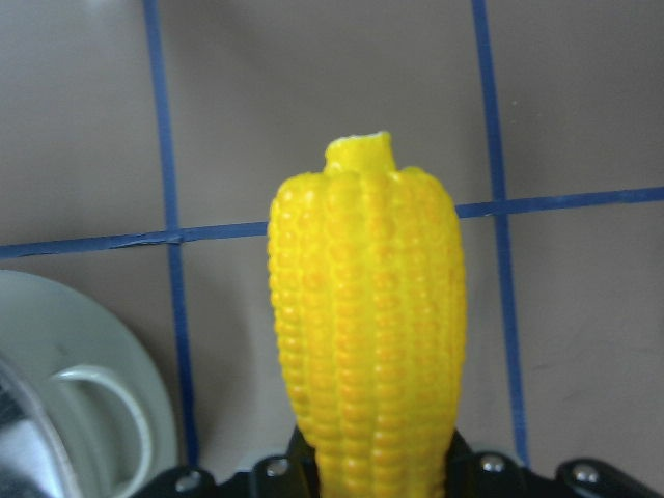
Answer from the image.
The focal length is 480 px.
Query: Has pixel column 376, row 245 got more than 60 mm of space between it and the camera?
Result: Yes.
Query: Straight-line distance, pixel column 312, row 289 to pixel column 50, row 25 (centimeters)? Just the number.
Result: 37.5
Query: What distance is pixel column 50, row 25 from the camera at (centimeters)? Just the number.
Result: 36.3
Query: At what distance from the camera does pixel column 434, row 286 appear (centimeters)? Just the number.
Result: 11.1
